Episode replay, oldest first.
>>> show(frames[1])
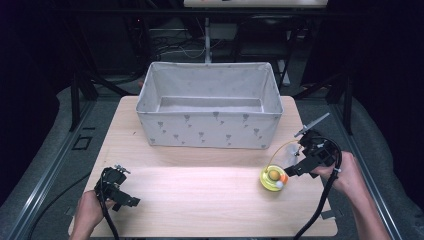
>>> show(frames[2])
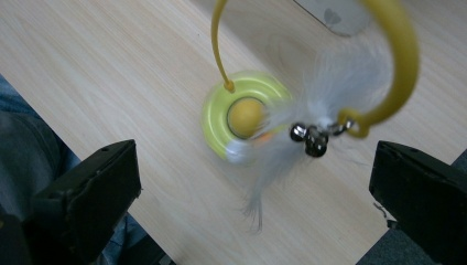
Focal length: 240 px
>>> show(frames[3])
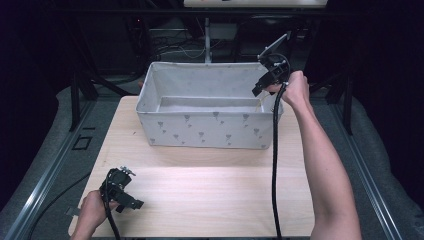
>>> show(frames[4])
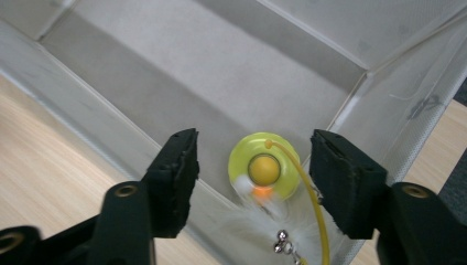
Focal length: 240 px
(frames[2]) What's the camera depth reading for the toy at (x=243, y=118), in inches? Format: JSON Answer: {"value_in": 7.8}
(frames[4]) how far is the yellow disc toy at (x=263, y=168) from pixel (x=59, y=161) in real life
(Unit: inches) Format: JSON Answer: {"value_in": 12.1}
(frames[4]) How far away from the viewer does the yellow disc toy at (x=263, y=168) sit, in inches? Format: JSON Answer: {"value_in": 10.9}
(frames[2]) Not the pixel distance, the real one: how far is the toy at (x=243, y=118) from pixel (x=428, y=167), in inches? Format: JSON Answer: {"value_in": 5.5}
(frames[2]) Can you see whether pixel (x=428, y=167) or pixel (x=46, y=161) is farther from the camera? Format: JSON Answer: {"value": "pixel (x=46, y=161)"}
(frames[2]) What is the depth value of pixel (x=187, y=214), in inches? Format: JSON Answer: {"value_in": 10.4}
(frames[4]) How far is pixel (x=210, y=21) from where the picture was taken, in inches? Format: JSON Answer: {"value_in": 14.5}
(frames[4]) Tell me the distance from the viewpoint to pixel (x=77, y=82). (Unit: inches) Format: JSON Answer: {"value_in": 14.3}
